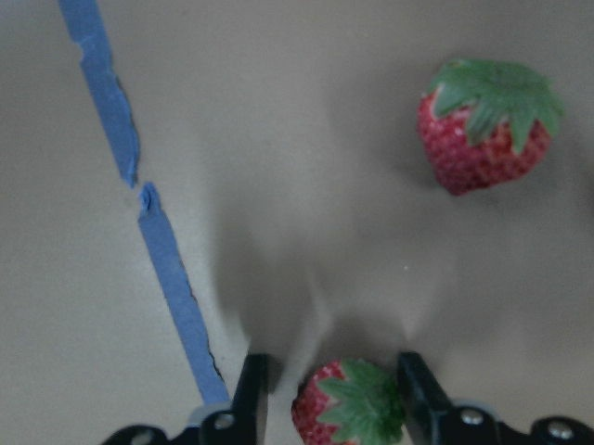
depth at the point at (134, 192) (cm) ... 13.1
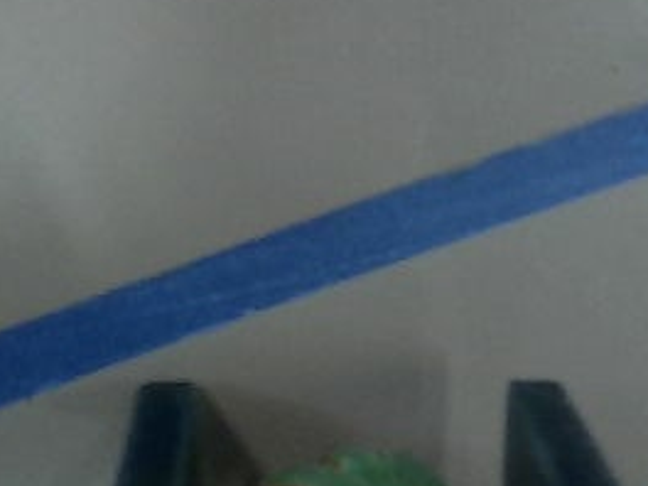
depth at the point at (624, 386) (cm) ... 16.8
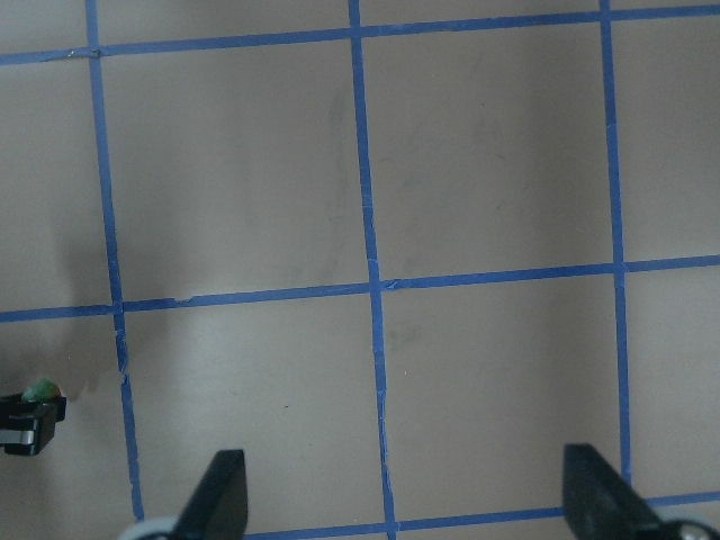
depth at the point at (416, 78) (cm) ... 48.9
